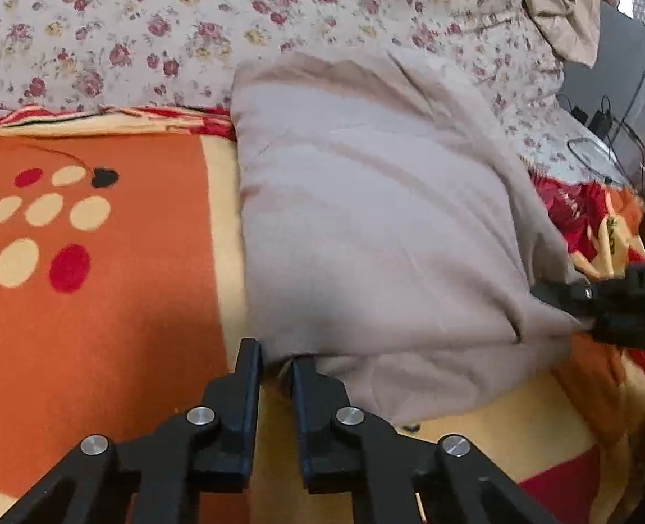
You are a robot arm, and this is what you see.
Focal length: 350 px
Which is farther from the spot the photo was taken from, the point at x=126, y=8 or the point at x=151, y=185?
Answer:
That would be the point at x=126, y=8.
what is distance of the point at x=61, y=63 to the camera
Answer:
About 27 cm from the camera.
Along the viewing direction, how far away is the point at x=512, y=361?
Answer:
Roughly 16 cm.
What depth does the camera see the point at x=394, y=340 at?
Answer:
About 12 cm from the camera.
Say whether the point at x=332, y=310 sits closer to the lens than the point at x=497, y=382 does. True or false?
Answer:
True.
